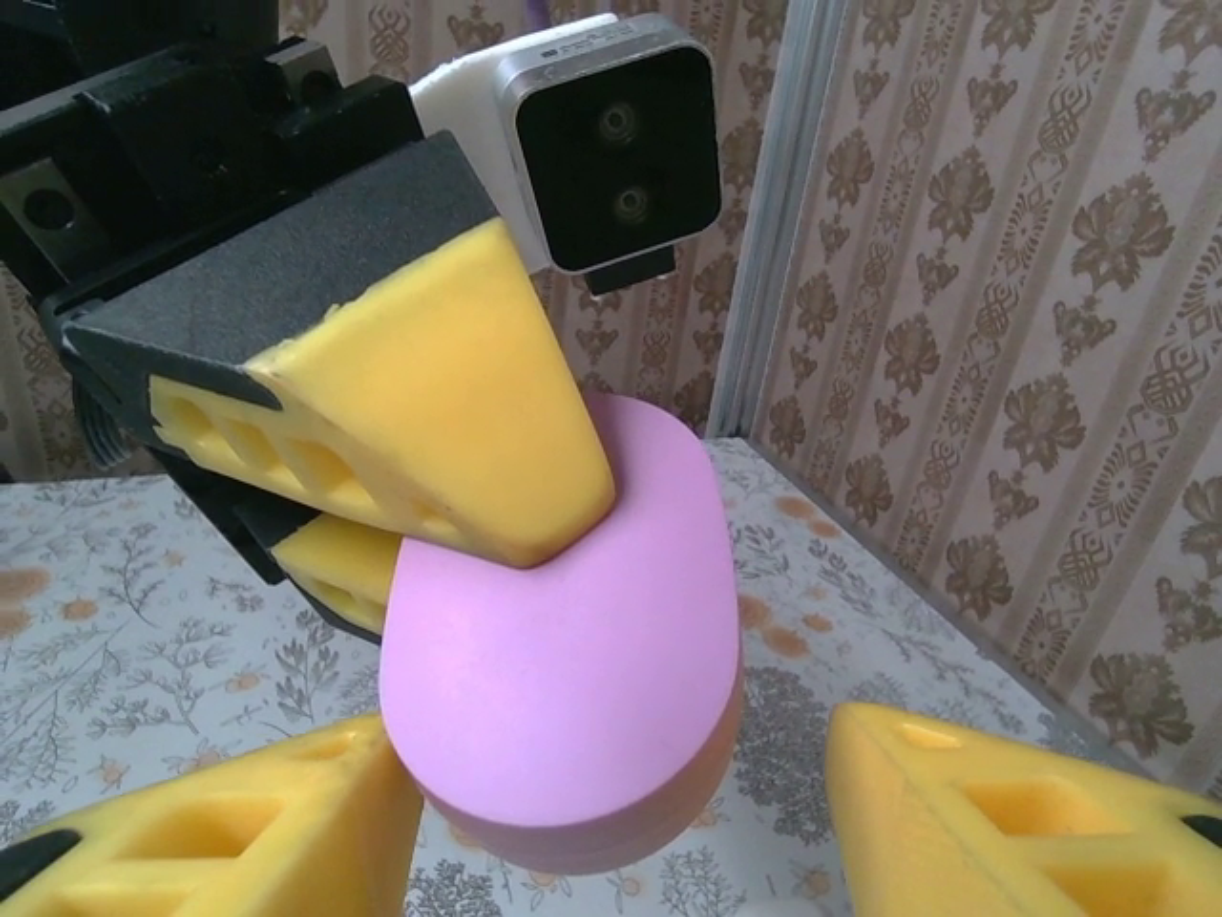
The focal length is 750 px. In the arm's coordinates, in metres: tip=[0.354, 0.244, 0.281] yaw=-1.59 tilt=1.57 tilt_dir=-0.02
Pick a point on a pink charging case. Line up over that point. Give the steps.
Pink charging case: pixel (564, 652)
Going straight down, the gripper lands at: (626, 742)
Offset right in the image ≈ -0.010 m
Offset up in the image ≈ -0.008 m, after correcting for the viewing angle (in raw pixels, the point is above the landing spot)
Image right, in the arm's axes = (cos(yaw), sin(yaw)) = (cos(-1.59), sin(-1.59)) = (-0.019, -1.000)
Image up, in the arm's axes = (-sin(yaw), cos(yaw)) = (1.000, -0.019)
Move = offset right · image right + offset up · image up = -0.010 · (-0.019, -1.000) + (-0.008) · (1.000, -0.019) = (-0.008, 0.010) m
Target = tip + move = (0.354, 0.244) + (-0.008, 0.010) = (0.346, 0.254) m
Length of the move = √((-0.008)² + 0.010²) = 0.013 m
Lined up before moving (within 0.02 m)? 0.013 < 0.02, so yes
